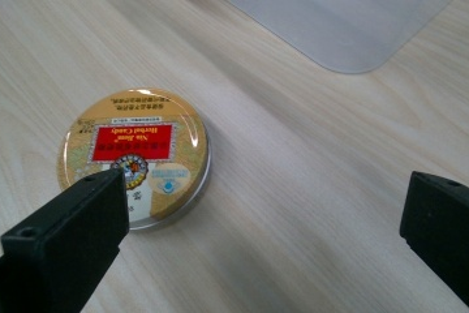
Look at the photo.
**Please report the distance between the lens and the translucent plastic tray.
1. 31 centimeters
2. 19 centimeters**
2. 19 centimeters

